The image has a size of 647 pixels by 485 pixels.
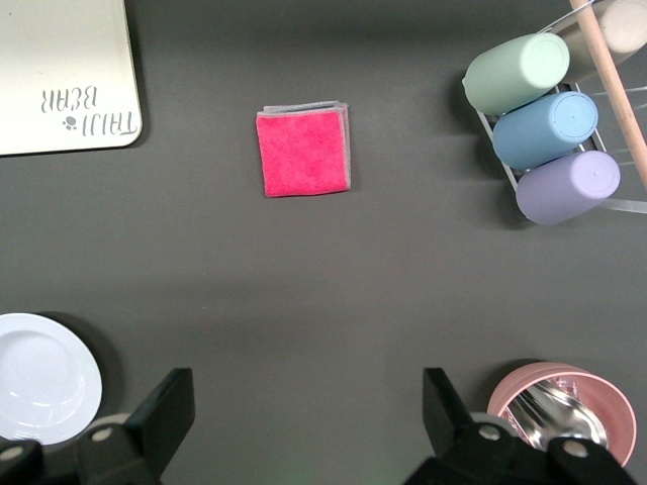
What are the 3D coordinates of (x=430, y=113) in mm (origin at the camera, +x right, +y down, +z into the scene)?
(144, -181, 542)

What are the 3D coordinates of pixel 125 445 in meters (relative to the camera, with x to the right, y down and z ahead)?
(-0.052, 0.052, 0.100)

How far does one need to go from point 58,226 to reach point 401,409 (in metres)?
0.60

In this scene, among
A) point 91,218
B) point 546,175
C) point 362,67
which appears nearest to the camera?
point 546,175

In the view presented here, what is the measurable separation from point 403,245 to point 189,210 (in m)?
0.32

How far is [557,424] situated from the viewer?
55.5cm

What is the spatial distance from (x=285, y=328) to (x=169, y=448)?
48.2cm

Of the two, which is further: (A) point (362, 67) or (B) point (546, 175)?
(A) point (362, 67)

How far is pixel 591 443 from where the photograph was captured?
97 millimetres

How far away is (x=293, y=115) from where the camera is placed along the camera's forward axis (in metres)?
0.53

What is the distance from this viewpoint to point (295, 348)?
2.007ft

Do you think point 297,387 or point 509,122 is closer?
point 509,122

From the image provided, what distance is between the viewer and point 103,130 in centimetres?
55.5

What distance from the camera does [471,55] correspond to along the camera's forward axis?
52.6 cm

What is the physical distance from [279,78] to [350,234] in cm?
24.1

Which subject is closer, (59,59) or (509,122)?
(509,122)

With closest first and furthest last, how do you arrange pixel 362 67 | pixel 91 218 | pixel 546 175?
pixel 546 175
pixel 362 67
pixel 91 218

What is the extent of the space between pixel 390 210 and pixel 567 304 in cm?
30.7

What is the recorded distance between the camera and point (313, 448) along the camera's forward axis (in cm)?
64.2

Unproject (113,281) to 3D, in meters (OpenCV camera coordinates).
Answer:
(-0.329, 0.058, 0.600)

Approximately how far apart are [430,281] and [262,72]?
0.38m

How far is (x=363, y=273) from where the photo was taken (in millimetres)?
586

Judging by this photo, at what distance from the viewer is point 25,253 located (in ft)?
1.95
